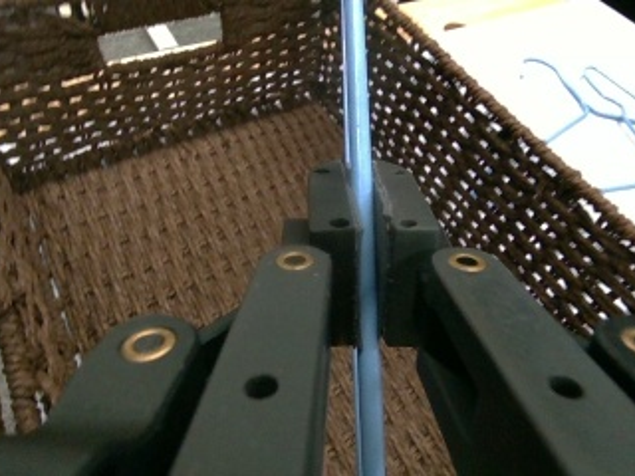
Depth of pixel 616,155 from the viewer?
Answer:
approximately 41.7 centimetres
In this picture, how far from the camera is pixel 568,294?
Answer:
approximately 23.0 centimetres
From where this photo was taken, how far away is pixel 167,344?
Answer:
approximately 6.4 centimetres
